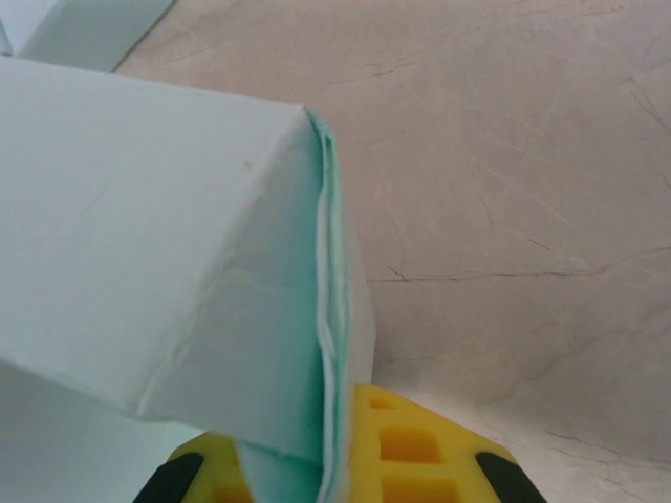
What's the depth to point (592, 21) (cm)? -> I'd say 13.0 centimetres.
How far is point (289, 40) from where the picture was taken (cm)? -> Its depth is about 18.1 centimetres.
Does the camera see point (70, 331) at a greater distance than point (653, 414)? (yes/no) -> no
